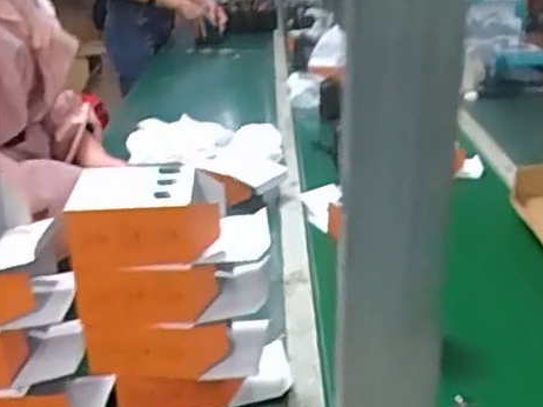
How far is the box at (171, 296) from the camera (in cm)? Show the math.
Opposite edges: (76, 302), (270, 287)
Real size ≈ 19.7 cm
Size in the image = sqrt((270 - 76)^2 + (302 - 287)^2) = 195 px
Focal length ≈ 690 px
Depth = focal length * real size / size in the image = 690 * 19.7 / 195 = 69.7 cm
